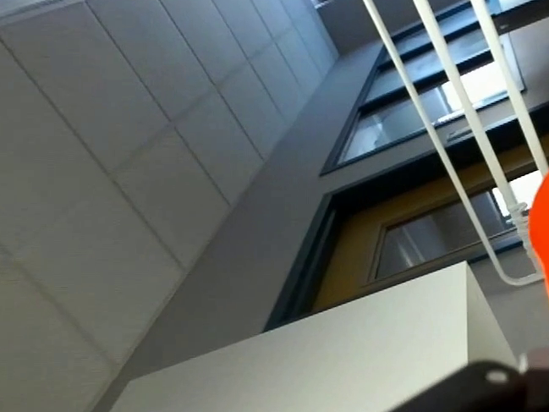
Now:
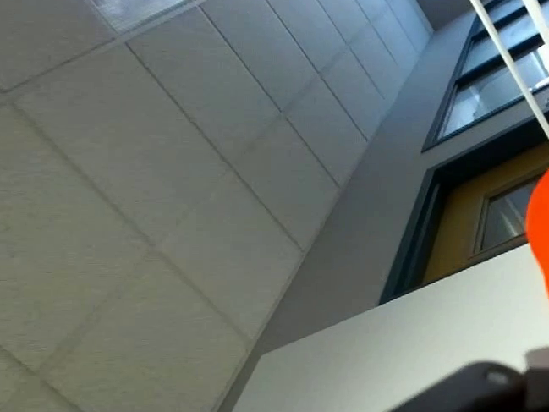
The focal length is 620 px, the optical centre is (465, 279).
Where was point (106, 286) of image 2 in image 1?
out of view
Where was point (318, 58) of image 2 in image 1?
[215, 71]
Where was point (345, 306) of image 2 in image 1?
[228, 330]
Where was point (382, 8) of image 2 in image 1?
[287, 27]
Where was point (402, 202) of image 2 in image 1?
[296, 225]
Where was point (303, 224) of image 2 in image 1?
[186, 241]
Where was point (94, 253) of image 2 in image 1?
out of view
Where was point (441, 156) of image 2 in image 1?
[340, 181]
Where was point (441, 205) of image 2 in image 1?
[336, 230]
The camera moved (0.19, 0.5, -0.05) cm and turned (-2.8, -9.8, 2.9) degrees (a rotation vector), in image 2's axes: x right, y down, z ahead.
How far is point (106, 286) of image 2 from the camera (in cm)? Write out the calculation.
Same point in image 1: out of view, so can't triangulate
Estimated depth ≈ 223.9 cm
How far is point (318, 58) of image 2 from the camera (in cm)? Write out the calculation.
Same point in image 1: (215, 71)
Lens distortion: small
Corrected for the turn = (215, 71) rotated by (2.8, 9.8, -2.9) degrees = (318, 59)
Parallax in y = 59 - 58 = 1 px, too small to triangulate
Estimated depth ≈ 377.3 cm
